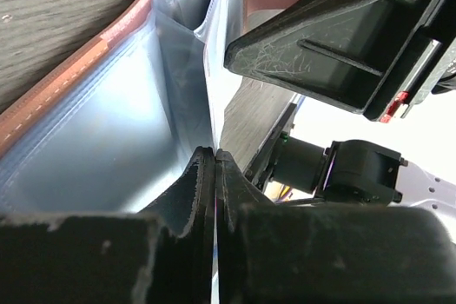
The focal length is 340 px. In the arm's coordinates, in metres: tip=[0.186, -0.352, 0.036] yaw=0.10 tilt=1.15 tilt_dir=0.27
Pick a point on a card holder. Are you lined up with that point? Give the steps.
Card holder: at (121, 137)
Where the gripper would land, going straight down: (176, 142)
Gap right in the picture ≈ -0.029 m
Gap up in the picture ≈ 0.029 m
Picture right, in the arm's axes = (cos(yaw), sin(yaw)) = (cos(0.10), sin(0.10)) = (0.995, 0.100)
Picture up, in the arm's axes = (-sin(yaw), cos(yaw)) = (-0.100, 0.995)
Move = gap right × picture right + gap up × picture up = -0.029 × (0.995, 0.100) + 0.029 × (-0.100, 0.995) = (-0.032, 0.026) m
Target = tip + move = (0.186, -0.352) + (-0.032, 0.026) = (0.154, -0.326) m
Length of the move = √((-0.032)² + 0.026²) = 0.041 m
Lined up (within 0.02 m)? 0.041 ≥ 0.02, so no
